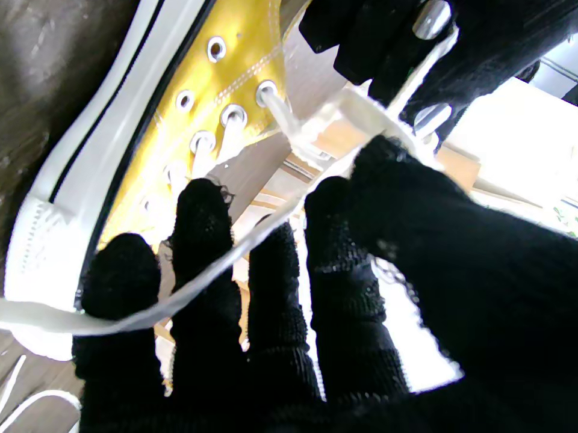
1. please estimate depth for the spot at pixel (x=366, y=46)
Roughly is fine.
Estimated at 0.16 m.
2. The spot at pixel (x=445, y=248) or the spot at pixel (x=176, y=78): which one is farther away from the camera?
My answer is the spot at pixel (x=176, y=78).
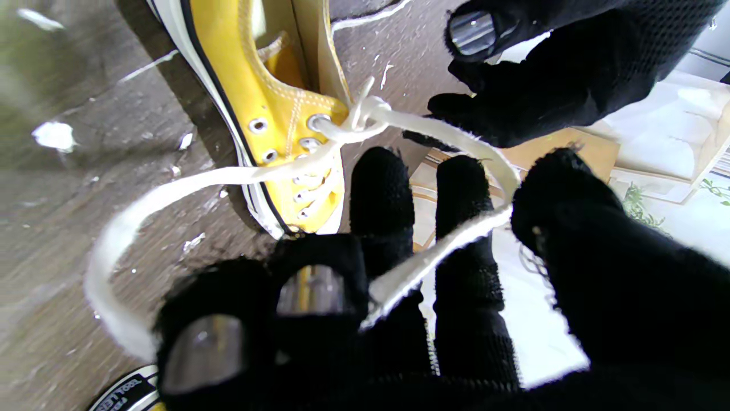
3. please estimate depth for the spot at pixel (x=136, y=298)
Roughly is fine.
Estimated at 0.19 m.
4. The spot at pixel (x=4, y=110) or the spot at pixel (x=562, y=112): which one is farther away from the camera?
My answer is the spot at pixel (x=562, y=112).
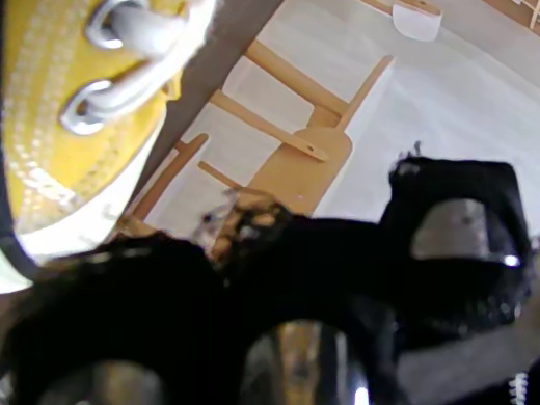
5. please estimate depth for the spot at pixel (x=203, y=170)
Roughly is fine.
Estimated at 0.45 m.
6. The spot at pixel (x=44, y=130) or the spot at pixel (x=464, y=109): which one is farther away from the camera?
My answer is the spot at pixel (x=464, y=109).
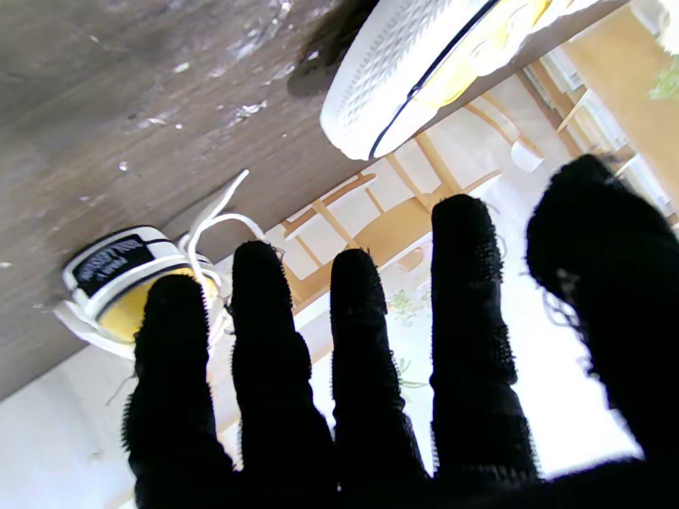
7. please estimate depth for the spot at pixel (x=596, y=80)
Roughly is fine.
Estimated at 0.55 m.
8. The spot at pixel (x=513, y=241) or the spot at pixel (x=121, y=307): which one is farther away from the camera?
My answer is the spot at pixel (x=513, y=241).
